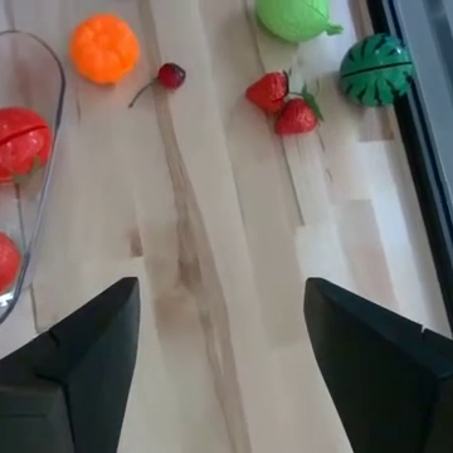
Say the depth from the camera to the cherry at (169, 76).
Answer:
33.9 centimeters
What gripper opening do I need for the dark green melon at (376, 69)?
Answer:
6.0 centimeters
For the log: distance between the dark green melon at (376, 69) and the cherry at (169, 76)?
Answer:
17.7 centimeters
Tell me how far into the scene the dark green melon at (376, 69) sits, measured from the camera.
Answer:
34.8 centimeters
